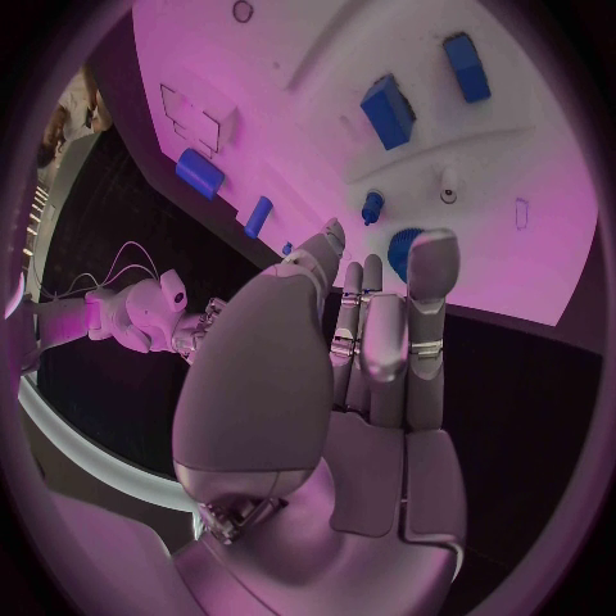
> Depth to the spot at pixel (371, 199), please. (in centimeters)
It's 11.1 centimeters away.
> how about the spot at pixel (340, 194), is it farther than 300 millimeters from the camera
No
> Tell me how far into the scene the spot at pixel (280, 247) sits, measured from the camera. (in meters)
The depth is 0.277 meters.
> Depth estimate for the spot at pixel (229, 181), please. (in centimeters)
19.3 centimeters, roughly.
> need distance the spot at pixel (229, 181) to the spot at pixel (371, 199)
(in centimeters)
About 18.7 centimeters, straight-line.
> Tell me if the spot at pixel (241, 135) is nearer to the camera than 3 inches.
No
